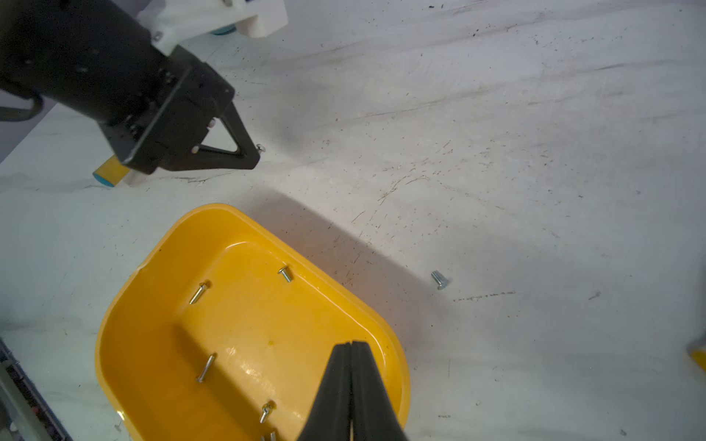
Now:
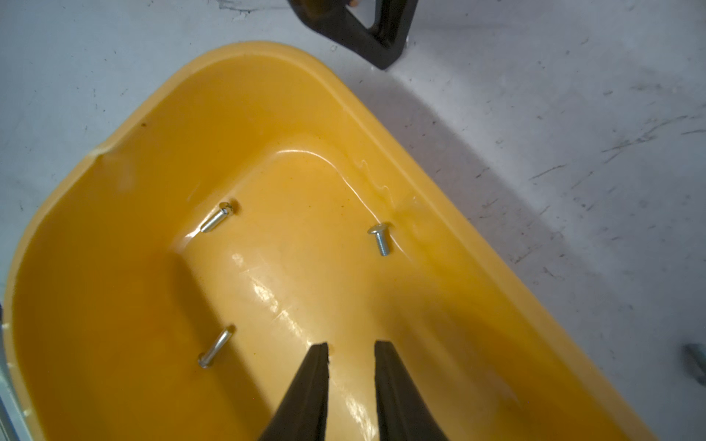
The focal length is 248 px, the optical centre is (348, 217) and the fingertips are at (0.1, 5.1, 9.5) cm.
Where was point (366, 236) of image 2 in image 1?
[278, 275]
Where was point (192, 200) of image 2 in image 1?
[183, 287]
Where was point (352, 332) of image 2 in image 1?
[280, 332]
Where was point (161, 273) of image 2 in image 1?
[168, 336]
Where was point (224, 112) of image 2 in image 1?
[196, 235]
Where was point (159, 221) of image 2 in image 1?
[165, 302]
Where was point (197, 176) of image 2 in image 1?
[185, 271]
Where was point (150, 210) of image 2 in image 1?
[161, 295]
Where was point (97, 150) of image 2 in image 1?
[139, 267]
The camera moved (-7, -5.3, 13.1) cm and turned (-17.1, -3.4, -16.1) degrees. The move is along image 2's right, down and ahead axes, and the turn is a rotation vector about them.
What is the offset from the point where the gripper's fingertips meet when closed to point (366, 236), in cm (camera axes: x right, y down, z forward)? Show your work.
Match in image 1: (278, 275)
Lens distortion: small
With the camera's turn undone = (278, 275) rotated by (17.1, 3.4, 16.1) degrees = (292, 182)
Shift in x = 292 - 366 = -74 px
Pixels from centre = 292 - 348 = -56 px
Depth = (focal length × move right - pixels from centre × move ahead) / shift = (248 × (-7) - (-56) × 13.1) / (-74) = (-1736 - (-733.6)) / (-74) = -1002.4 / (-74) = 13.5 cm
Right of the camera = (x - centre x) × depth / focal length = (366 - 348) × 13.5 / 248 = 1.0 cm
Down from the camera = (y - centre y) × depth / focal length = (236 - 217) × 13.5 / 248 = 1.0 cm
From the fingertips = (right, down, depth) - fingertips = (1.0, 1.0, 13.5) - (0.1, 5.1, 9.5) = (0.9, -4.1, 4.0) cm
Between the fingers? no
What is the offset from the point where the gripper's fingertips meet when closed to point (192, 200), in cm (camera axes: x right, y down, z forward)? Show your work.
Match in image 1: (183, 287)
Lens distortion: small, but non-square pixels can throw off triangulation
Depth ≈ 15.6 cm
Right of the camera = (x - centre x) × depth / focal length = (192 - 348) × 15.6 / 248 = -9.8 cm
Down from the camera = (y - centre y) × depth / focal length = (200 - 217) × 15.6 / 248 = -1.1 cm
From the fingertips = (right, down, depth) - fingertips = (-9.8, -1.1, 15.6) - (0.1, 5.1, 9.5) = (-9.9, -6.2, 6.1) cm
Between the fingers? no
